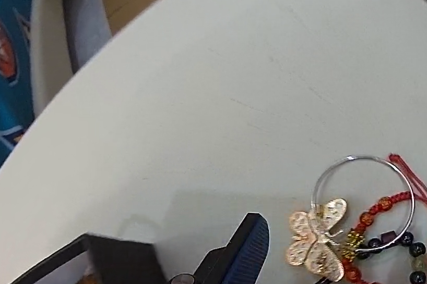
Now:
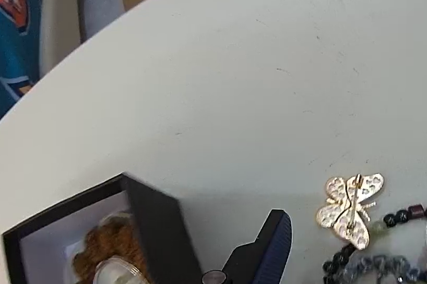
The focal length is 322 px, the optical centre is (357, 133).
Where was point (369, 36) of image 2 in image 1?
[325, 49]
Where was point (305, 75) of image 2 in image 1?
[259, 102]
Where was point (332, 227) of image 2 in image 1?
[302, 265]
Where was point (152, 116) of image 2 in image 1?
[120, 163]
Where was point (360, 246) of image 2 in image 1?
[335, 278]
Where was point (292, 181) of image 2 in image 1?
hidden
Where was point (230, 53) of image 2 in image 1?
[186, 89]
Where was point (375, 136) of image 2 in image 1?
[337, 161]
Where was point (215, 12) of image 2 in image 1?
[170, 47]
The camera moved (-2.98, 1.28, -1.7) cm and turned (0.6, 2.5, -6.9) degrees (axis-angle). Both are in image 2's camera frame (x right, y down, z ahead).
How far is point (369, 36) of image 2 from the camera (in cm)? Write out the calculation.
In image 1: (325, 49)
Lens distortion: small
Corrected for the turn = (325, 49) rotated by (-0.6, -2.5, 6.9) degrees = (321, 48)
Disparity in x = 321 - 369 = -48 px
Pixels from centre = 321 - 357 = -36 px
Depth = (focal length * move right - pixels from centre * move ahead) / disparity = (322 * (-2.98) - (-36) * (-1.7)) / (-48) = (-959.56 - 61.2) / (-48) = -1020.76 / (-48) = 21.3 cm
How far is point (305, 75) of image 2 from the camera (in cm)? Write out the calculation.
In image 1: (259, 102)
Lens distortion: small
Corrected for the turn = (259, 102) rotated by (-0.6, -2.5, 6.9) degrees = (248, 92)
Disparity in x = 248 - 305 = -57 px
Pixels from centre = 248 - 357 = -109 px
Depth = (focal length * move right - pixels from centre * move ahead) / disparity = (322 * (-2.98) - (-109) * (-1.7)) / (-57) = (-959.56 - 185.3) / (-57) = -1144.86 / (-57) = 20.1 cm
